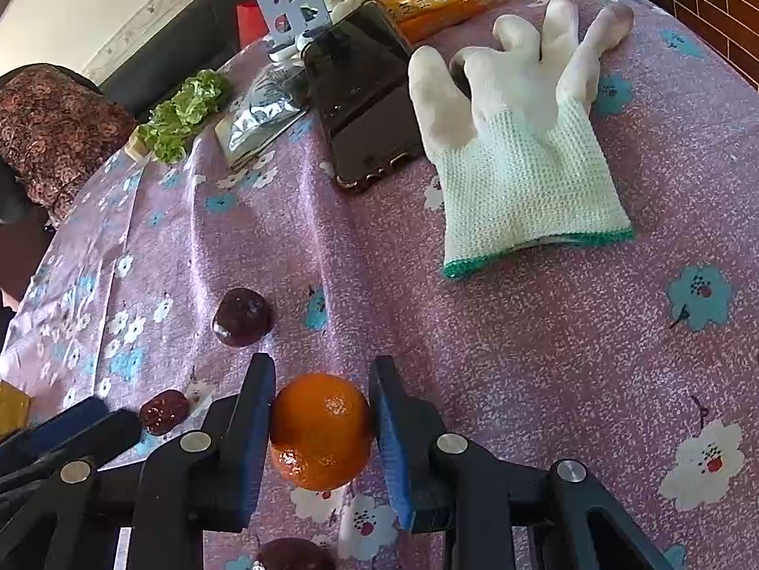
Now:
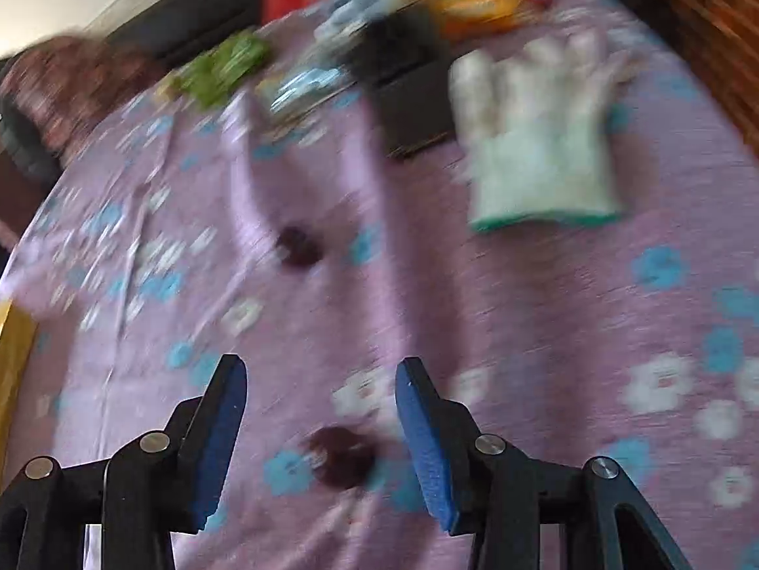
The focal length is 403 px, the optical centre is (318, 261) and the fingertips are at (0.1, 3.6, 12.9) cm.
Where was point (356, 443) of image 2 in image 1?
[313, 562]
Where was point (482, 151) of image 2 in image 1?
[447, 170]
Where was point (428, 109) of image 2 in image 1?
[382, 128]
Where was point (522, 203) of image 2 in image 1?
[500, 234]
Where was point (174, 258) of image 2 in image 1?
[137, 331]
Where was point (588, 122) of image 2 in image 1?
[573, 107]
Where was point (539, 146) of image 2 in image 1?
[515, 152]
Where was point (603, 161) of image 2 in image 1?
[599, 156]
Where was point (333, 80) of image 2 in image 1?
[287, 108]
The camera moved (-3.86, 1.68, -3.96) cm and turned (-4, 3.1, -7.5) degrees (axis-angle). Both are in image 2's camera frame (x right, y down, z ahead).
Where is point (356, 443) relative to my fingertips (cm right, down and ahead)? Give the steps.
In image 1: (313, 562)
Lens distortion: too large to triangulate
Depth by eye ≈ 15.4 cm
Right of the camera ≈ 1.6 cm
Down from the camera ≈ 7.6 cm
Offset = (right, down, depth) − fingertips = (1.6, 7.6, 15.4) − (0.1, 3.6, 12.9) = (1.5, 4.0, 2.5) cm
Between the fingers? no
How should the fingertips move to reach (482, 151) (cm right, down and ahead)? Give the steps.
In image 1: (447, 170)
Lens distortion: too large to triangulate
Depth by eye ≈ 19.8 cm
Right of the camera ≈ 8.8 cm
Down from the camera ≈ -5.9 cm
Offset = (right, down, depth) − fingertips = (8.8, -5.9, 19.8) − (0.1, 3.6, 12.9) = (8.7, -9.5, 6.9) cm
Between the fingers? no
